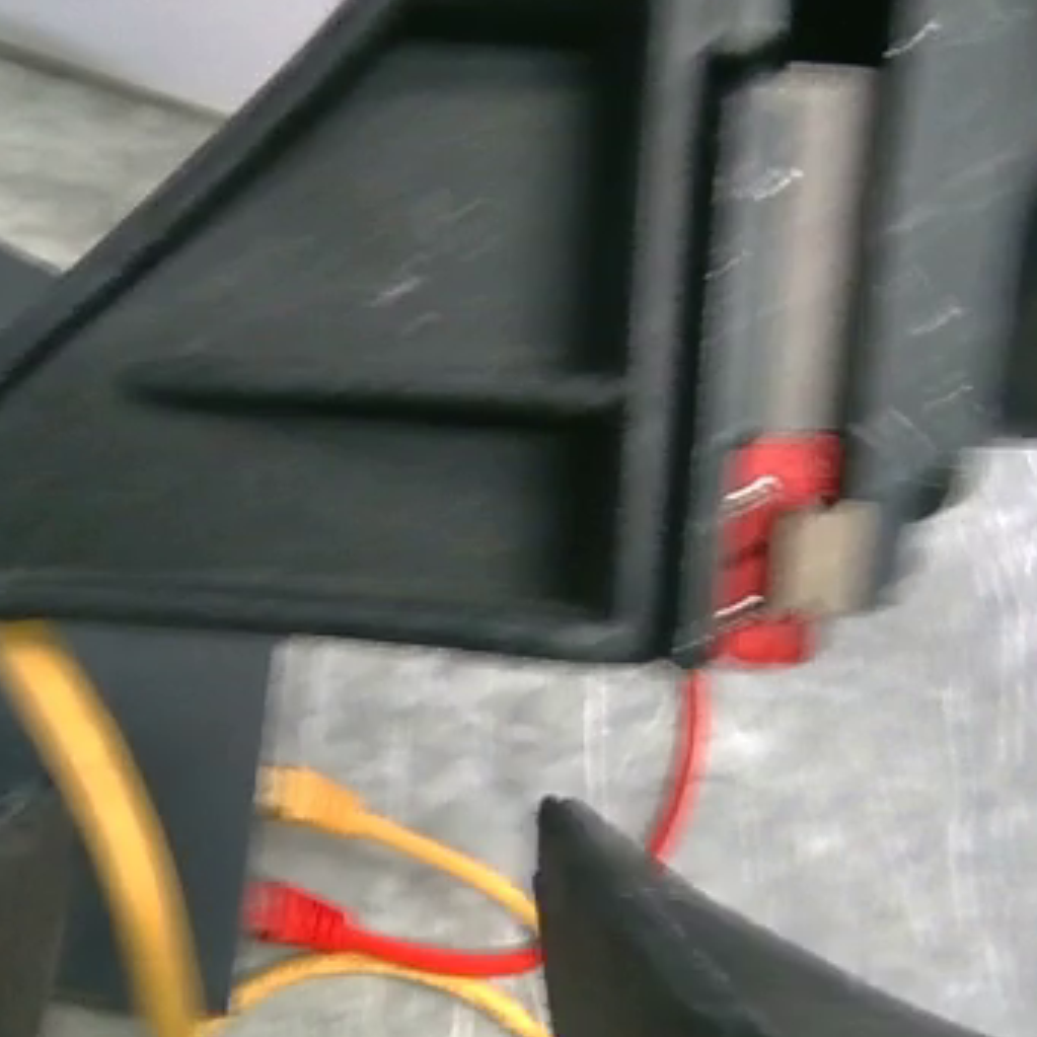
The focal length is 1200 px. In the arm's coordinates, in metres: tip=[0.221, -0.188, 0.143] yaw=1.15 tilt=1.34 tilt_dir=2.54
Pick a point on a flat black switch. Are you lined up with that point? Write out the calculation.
Flat black switch: pixel (187, 776)
Where the gripper would land, going straight down: (301, 818)
Gap right in the picture ≈ 0.038 m (measured in the arm's xy plane; from this camera angle, the point appears left of the landing spot)
Gap up in the picture ≈ 0.039 m
Picture right, in the arm's axes = (cos(yaw), sin(yaw)) = (cos(1.15), sin(1.15)) = (0.408, 0.913)
Picture up, in the arm's axes = (-sin(yaw), cos(yaw)) = (-0.913, 0.408)
Move = gap right · picture right + gap up · picture up = 0.038 · (0.408, 0.913) + 0.039 · (-0.913, 0.408) = (-0.020, 0.051) m
New position = tip + move = (0.221, -0.188) + (-0.020, 0.051) = (0.201, -0.137) m
Length of the move = √((-0.020)² + 0.051²) = 0.055 m
Lined up (within 0.02 m)? 0.055 ≥ 0.02, so no
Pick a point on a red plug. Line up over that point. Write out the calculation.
Red plug: pixel (302, 916)
Where the gripper would land, going straight down: (301, 818)
Gap right in the picture ≈ 0.077 m
Gap up in the picture ≈ 0.015 m (measured in the arm's xy plane; from this camera angle, the point appears below the landing spot)
Picture right, in the arm's axes = (cos(yaw), sin(yaw)) = (cos(1.15), sin(1.15)) = (0.408, 0.913)
Picture up, in the arm's axes = (-sin(yaw), cos(yaw)) = (-0.913, 0.408)
Move = gap right · picture right + gap up · picture up = 0.077 · (0.408, 0.913) + 0.015 · (-0.913, 0.408) = (0.018, 0.076) m
New position = tip + move = (0.221, -0.188) + (0.018, 0.076) = (0.239, -0.112) m
Length of the move = √(0.018² + 0.076²) = 0.078 m
Lined up to begin with (within 0.02 m)? 0.078 ≥ 0.02, so no
